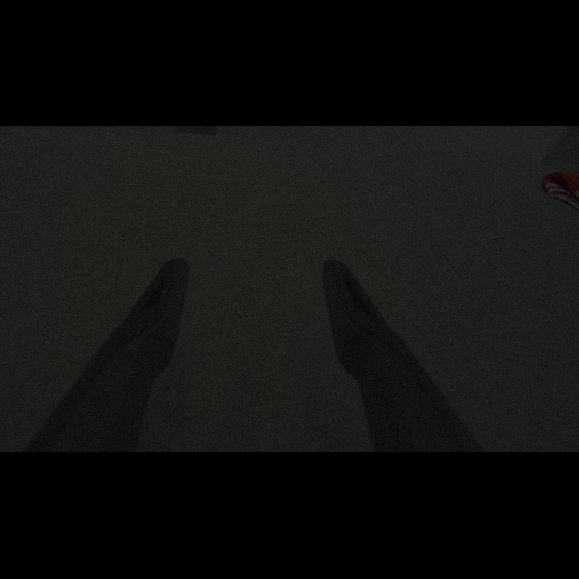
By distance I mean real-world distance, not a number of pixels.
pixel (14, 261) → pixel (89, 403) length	11.0 cm.
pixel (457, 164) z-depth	39.9 cm.
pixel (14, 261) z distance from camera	13.0 cm.
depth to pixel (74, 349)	11.4 cm.
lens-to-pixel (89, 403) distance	6.1 cm.
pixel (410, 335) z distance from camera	16.7 cm.
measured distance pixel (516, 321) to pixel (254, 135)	54.8 cm.
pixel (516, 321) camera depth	19.9 cm.
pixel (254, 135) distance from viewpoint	61.3 cm.
